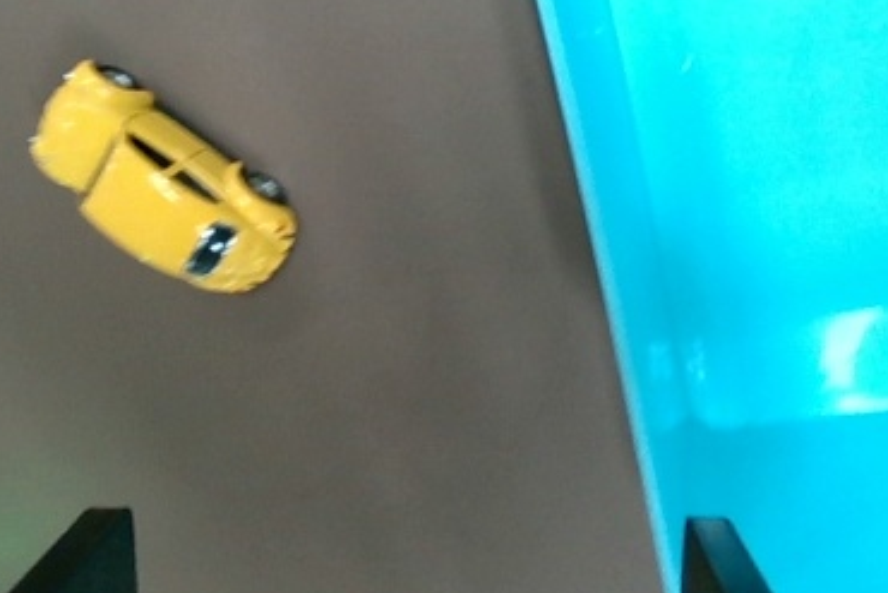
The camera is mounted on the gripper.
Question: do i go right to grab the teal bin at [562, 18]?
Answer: yes

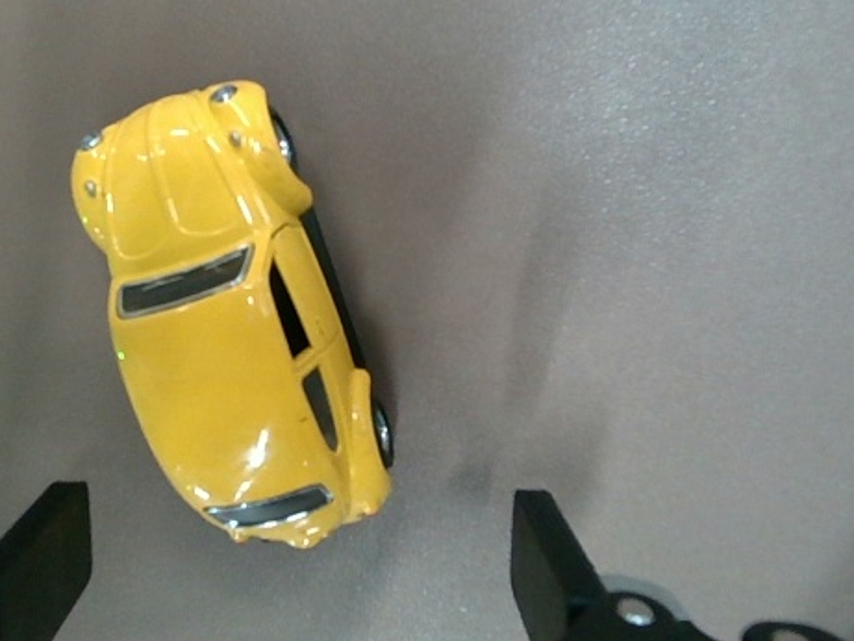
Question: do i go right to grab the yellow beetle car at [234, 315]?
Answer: no

